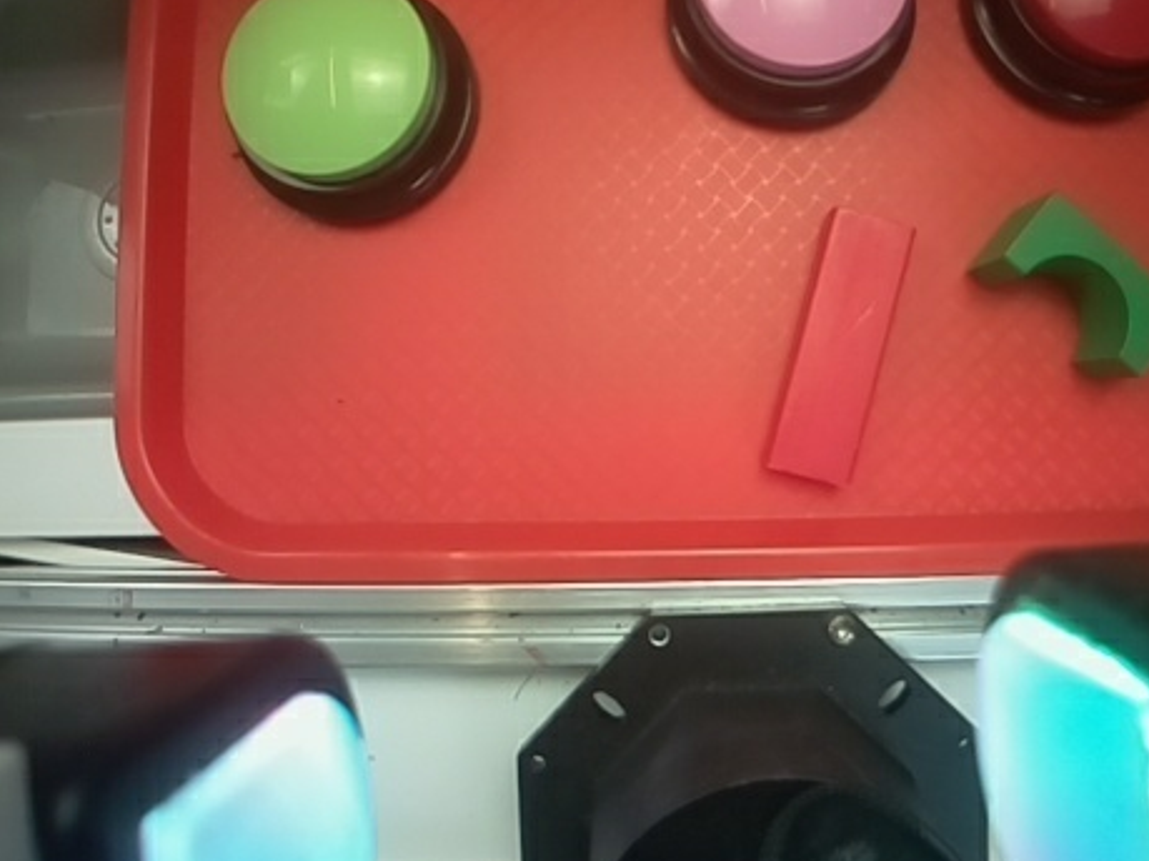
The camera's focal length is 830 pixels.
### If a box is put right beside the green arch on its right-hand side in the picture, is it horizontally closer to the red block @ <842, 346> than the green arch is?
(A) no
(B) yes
(A)

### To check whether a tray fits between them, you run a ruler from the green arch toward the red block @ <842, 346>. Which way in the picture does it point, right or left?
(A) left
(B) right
(A)

